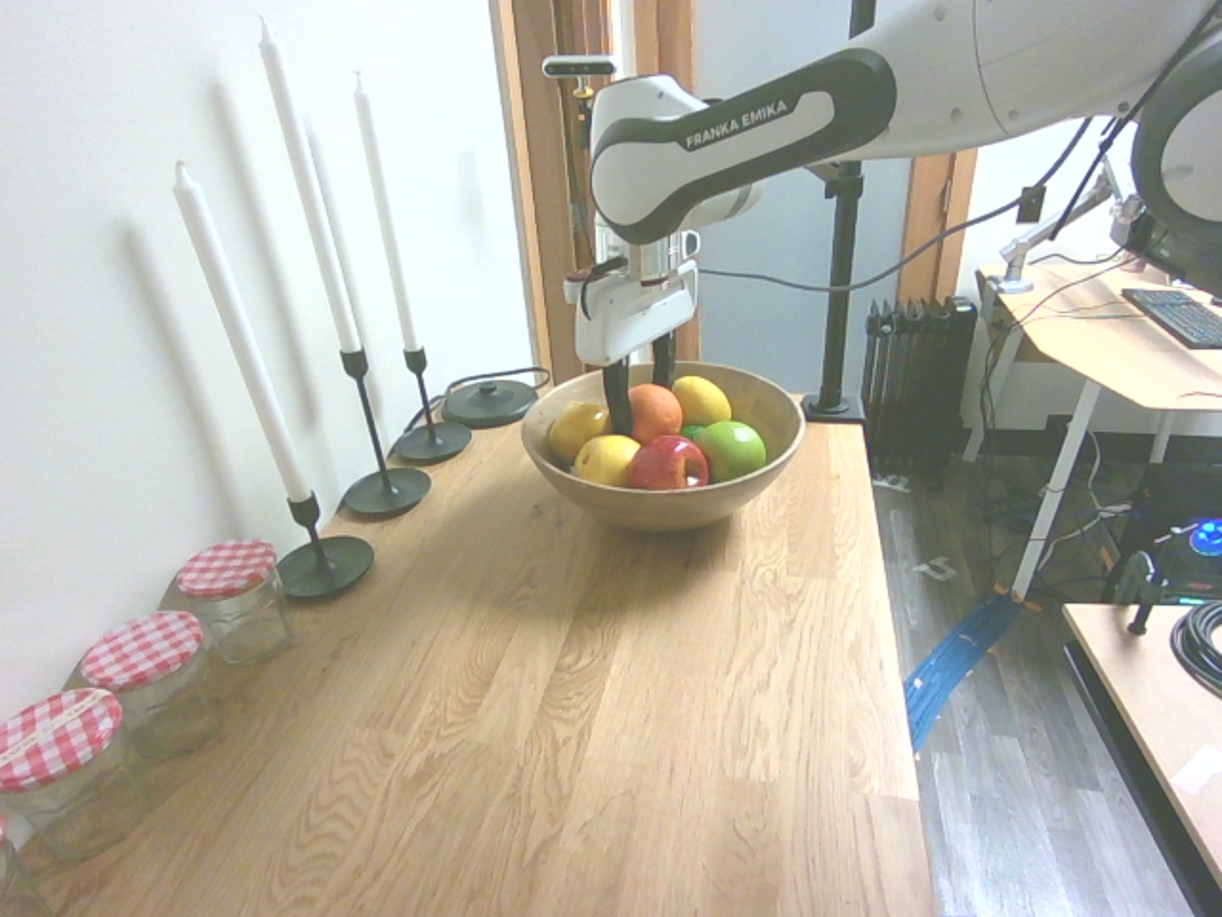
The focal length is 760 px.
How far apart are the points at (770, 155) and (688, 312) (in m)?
0.331
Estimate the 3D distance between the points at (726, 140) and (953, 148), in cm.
15.7
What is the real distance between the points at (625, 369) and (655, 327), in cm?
6.1
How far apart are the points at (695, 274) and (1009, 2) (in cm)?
42.6
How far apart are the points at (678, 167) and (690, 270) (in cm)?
26.7
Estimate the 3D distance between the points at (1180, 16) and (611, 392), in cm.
52.5
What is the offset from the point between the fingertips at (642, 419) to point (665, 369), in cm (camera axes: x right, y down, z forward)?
2.6, -5.7, 0.5
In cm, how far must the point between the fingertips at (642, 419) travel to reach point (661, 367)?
6.4
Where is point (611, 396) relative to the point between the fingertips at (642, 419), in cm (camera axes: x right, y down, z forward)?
-3.5, -2.1, -6.0
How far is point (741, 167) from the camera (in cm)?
55.1
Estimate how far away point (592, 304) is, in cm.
72.3
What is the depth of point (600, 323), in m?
0.723
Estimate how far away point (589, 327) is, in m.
0.731
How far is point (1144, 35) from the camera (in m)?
0.427
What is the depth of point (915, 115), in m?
0.500
